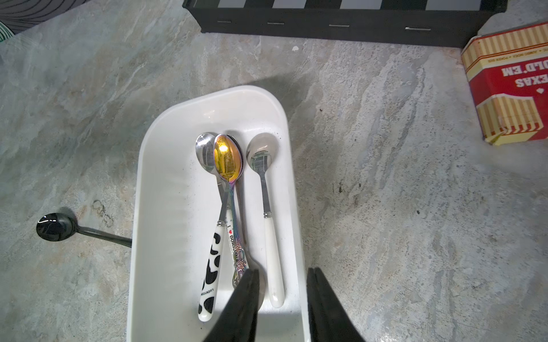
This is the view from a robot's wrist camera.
The left/right displacement of the storage box at pixel x=505, y=58 relative to the tool tip is 199 millimetres to the right.
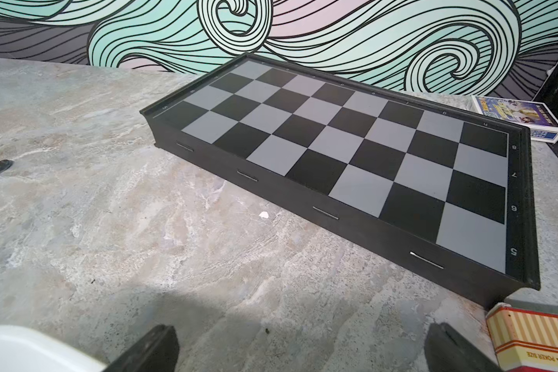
The left/right displacement of the black spoon relative to the tool tip is 295 millimetres to the left.
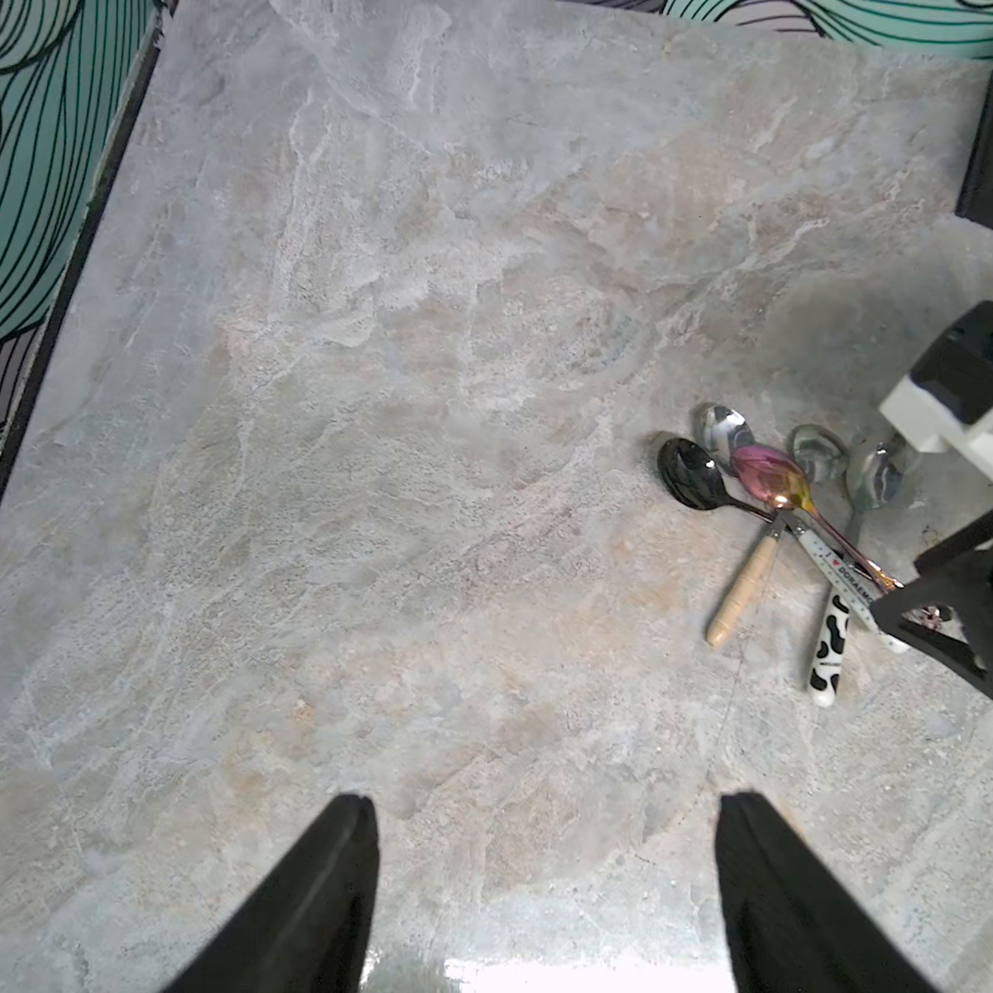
The left/right displacement of the black spoon relative to the tool tip is 88 millimetres to the right.
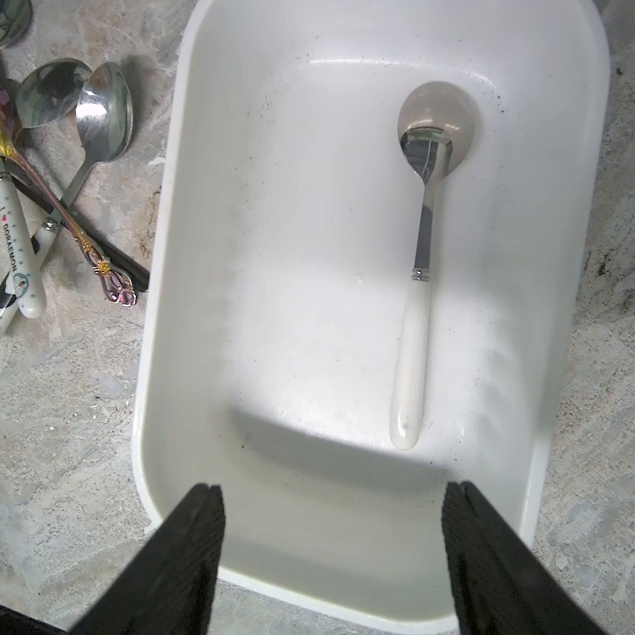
The left/right displacement of the white handle at pixel x=406, y=409 relative to the tool tip is 42 millimetres to the right.
